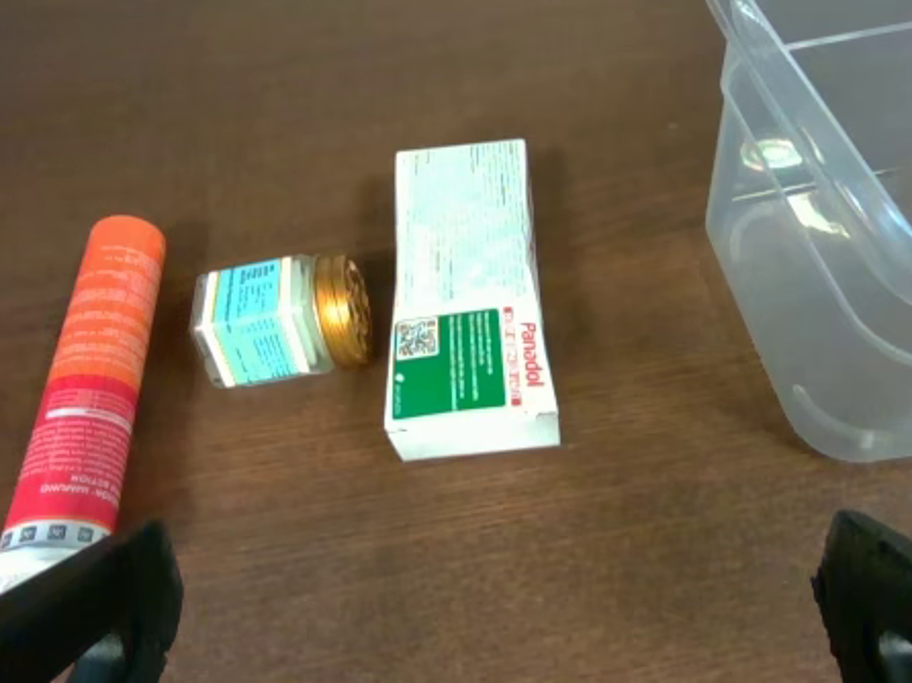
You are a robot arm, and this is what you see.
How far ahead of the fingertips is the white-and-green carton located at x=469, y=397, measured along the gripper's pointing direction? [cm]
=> 9.6
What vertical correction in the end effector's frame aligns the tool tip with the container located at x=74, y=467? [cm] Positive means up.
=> -5.5
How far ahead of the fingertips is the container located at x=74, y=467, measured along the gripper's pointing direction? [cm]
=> 8.6
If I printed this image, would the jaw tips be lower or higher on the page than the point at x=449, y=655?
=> Higher
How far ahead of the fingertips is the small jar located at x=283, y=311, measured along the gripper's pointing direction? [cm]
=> 12.0
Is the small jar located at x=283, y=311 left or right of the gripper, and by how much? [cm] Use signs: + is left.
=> 7.1
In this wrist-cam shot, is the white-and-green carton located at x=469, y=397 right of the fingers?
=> No
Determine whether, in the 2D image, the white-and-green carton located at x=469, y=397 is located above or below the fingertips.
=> Above
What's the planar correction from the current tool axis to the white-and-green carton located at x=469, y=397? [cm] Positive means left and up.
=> (1.1, -3.7)
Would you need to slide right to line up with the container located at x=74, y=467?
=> No
